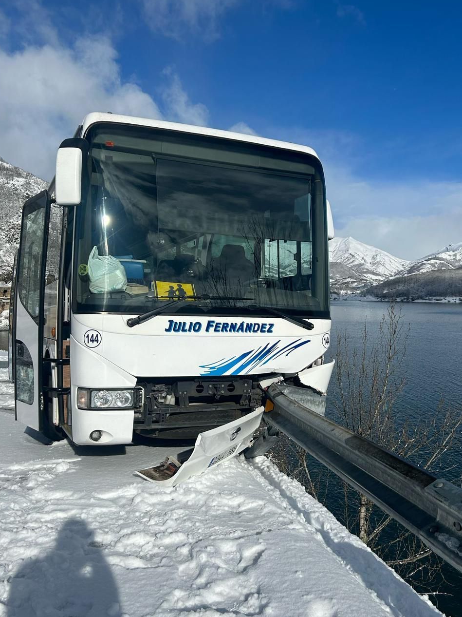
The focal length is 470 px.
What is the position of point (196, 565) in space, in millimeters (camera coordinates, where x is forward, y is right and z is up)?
(2961, -217, -1611)

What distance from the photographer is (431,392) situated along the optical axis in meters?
19.4

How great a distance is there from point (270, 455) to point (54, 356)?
8331mm

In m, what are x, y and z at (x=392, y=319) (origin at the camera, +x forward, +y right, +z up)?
(14.59, 4.99, -0.35)

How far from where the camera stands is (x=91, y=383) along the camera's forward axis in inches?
155

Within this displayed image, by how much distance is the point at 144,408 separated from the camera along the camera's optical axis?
166 inches

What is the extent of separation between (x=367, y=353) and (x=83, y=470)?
21.8 metres

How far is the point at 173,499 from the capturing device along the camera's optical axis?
3.92 metres

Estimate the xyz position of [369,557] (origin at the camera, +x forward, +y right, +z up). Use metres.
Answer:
(3.27, 0.97, -1.73)

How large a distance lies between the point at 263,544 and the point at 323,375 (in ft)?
6.61

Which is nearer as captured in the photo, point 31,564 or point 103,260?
point 31,564

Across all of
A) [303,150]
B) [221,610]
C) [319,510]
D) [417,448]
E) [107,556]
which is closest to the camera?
[221,610]

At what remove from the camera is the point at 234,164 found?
4620 millimetres

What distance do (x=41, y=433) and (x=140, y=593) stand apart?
157 inches

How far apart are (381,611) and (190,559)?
1181 millimetres

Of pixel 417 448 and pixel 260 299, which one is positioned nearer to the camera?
pixel 260 299

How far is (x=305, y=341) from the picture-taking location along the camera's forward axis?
461 centimetres

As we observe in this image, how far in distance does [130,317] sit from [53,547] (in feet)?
5.72

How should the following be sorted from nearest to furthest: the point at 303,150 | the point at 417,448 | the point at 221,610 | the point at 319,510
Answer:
1. the point at 221,610
2. the point at 319,510
3. the point at 303,150
4. the point at 417,448

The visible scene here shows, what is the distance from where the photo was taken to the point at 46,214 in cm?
442

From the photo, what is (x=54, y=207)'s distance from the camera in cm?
487

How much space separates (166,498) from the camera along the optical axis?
3916mm

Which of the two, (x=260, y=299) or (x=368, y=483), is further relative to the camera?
(x=260, y=299)
